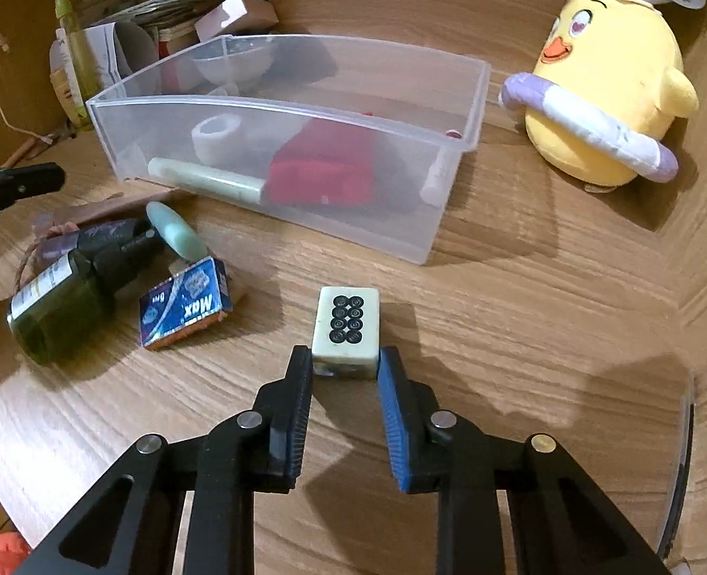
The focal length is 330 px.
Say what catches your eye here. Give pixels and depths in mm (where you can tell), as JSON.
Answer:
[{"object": "white roll", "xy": [216, 133], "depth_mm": 147}, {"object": "wooden tabletop", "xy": [535, 326], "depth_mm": 146}, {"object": "clear plastic bin", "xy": [476, 96]}, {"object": "pale green tube", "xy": [208, 181], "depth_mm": 185}, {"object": "green bottle", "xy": [63, 306], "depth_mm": 108}, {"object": "red pouch", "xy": [321, 170], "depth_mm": 143}]

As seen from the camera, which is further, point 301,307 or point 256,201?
point 256,201

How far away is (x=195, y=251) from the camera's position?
0.452 ft

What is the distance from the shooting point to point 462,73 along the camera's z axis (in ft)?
0.675

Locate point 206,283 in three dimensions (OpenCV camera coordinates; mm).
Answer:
(-62, -1, 131)

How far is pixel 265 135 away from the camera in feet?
0.450

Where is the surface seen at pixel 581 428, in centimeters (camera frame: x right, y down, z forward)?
(10.4, 6.5, 11.4)

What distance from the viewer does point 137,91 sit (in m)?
0.188

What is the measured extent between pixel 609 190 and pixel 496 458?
0.258 metres

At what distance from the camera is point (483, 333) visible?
0.475ft

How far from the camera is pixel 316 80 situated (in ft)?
0.834

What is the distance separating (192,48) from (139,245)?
21.6 cm

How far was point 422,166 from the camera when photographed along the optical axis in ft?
0.394

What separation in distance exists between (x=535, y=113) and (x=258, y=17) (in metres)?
0.307

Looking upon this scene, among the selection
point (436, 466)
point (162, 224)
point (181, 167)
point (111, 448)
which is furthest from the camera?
point (181, 167)

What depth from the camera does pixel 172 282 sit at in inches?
5.34

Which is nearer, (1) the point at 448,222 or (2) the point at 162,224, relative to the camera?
(2) the point at 162,224

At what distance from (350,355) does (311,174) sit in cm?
8.5
